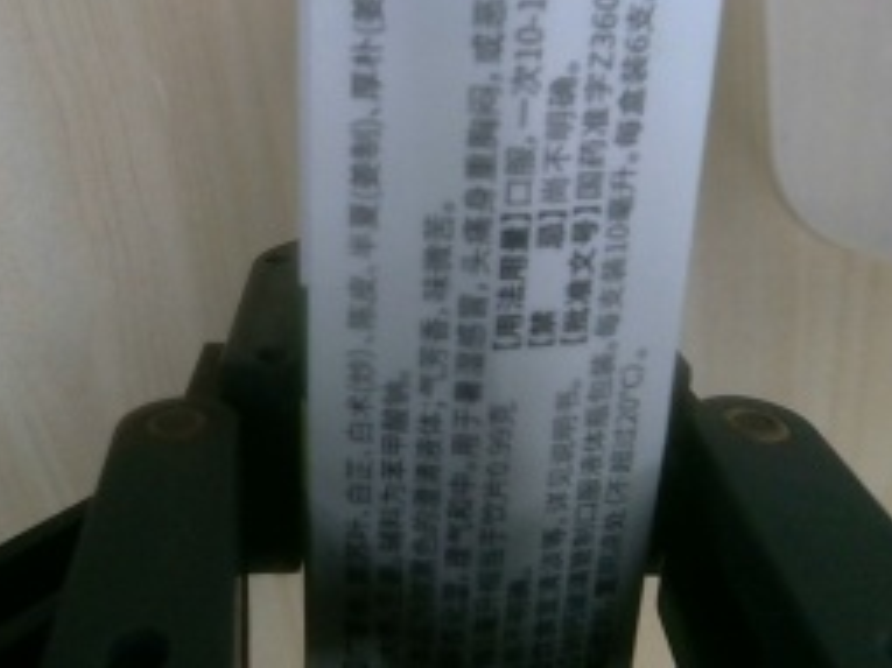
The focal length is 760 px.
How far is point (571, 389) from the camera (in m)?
0.062
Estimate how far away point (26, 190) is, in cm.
15.7
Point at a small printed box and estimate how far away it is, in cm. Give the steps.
Pixel: (508, 218)
Edge pixels: (302, 248), (687, 248)
Apparent size = 687 - 302 = 385 px
Real size ~ 3.1 cm
Distance from the camera = focal length * real size / apparent size = 760 * 3.1 / 385 = 6.1 cm
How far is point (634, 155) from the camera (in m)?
0.057
